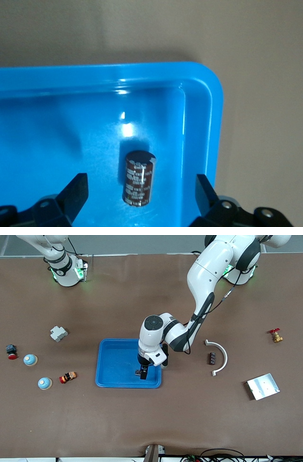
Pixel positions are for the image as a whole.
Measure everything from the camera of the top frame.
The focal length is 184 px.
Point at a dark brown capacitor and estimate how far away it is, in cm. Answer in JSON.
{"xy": [138, 177], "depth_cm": 16.5}
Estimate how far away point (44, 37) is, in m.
0.140
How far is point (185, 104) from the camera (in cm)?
18.8
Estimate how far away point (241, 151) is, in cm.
23.7
